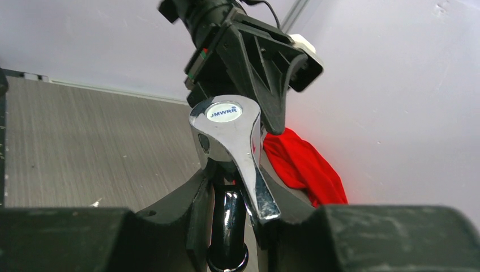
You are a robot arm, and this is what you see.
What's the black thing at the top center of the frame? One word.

Gripper

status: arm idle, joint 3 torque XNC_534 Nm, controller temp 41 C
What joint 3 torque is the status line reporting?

Joint 3 torque is reported as XNC_534 Nm.

How far does the item at pixel <225, 113> extend at its longest? [mm] Reply in plain English.

I'd say 16 mm.

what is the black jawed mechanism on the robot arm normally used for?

grasping and holding objects

Tell me the distance between the camera and the item at pixel <225, 113>. [mm] Reply in plain English.

The item at pixel <225, 113> sits about 103 mm away.

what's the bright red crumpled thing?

It looks like a piece of cloth.

